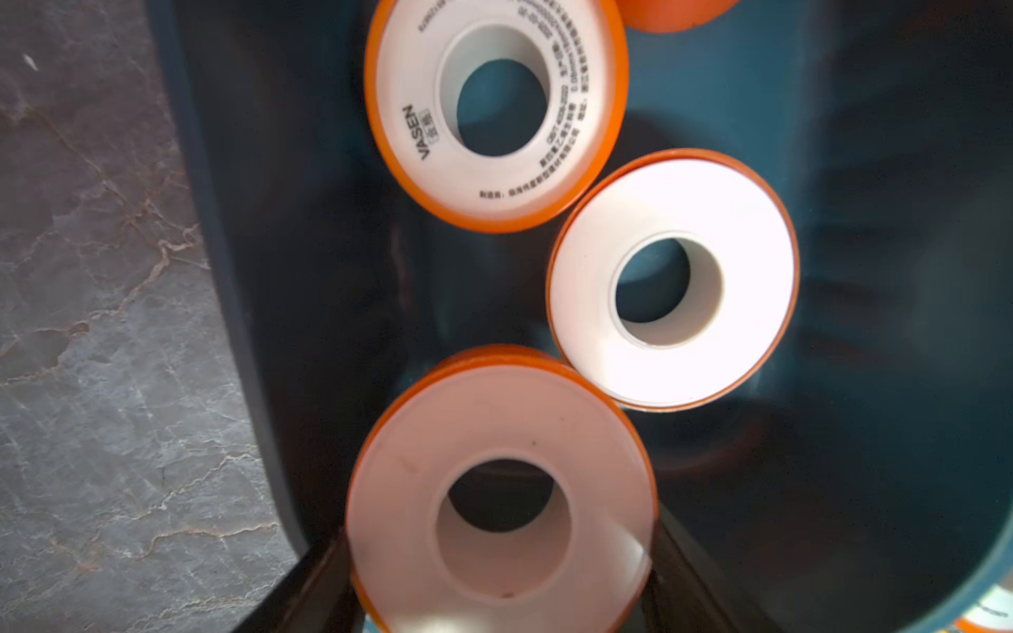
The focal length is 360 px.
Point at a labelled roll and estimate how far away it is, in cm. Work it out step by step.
Location: (430, 42)
Edges: (368, 116), (622, 116)
Span in the image = 622 − 368 = 254 px
Physical span ≈ 7.0 cm
Distance = focal length × physical span / span in the image = 360 × 7.0 / 254 = 9.9 cm
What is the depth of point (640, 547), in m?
0.08
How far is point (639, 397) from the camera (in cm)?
10.8
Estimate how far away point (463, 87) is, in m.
0.12
